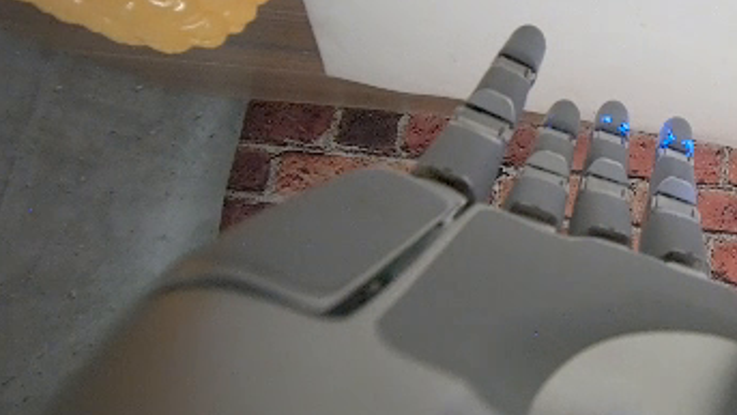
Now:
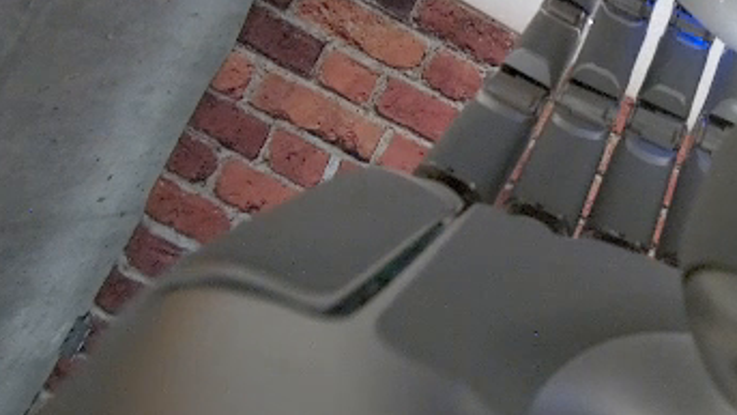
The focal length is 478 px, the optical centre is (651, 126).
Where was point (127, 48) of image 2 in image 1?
[97, 300]
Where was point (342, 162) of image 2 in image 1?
hidden
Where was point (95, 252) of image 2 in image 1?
out of view
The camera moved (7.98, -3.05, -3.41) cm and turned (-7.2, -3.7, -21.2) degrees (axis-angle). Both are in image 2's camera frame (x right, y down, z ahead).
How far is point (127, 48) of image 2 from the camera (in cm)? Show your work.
Same point in image 1: (97, 300)
Lens distortion: small, but non-square pixels can throw off triangulation
Depth ~ 67.3 cm
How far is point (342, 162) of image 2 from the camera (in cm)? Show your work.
Same point in image 1: hidden, so can't triangulate
Depth ~ 73.9 cm
